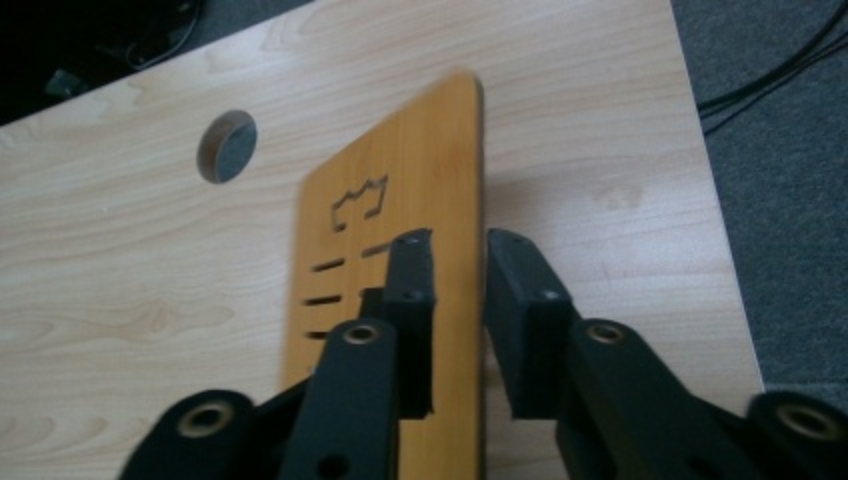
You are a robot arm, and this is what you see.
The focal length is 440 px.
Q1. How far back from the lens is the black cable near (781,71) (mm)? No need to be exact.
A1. 757 millimeters.

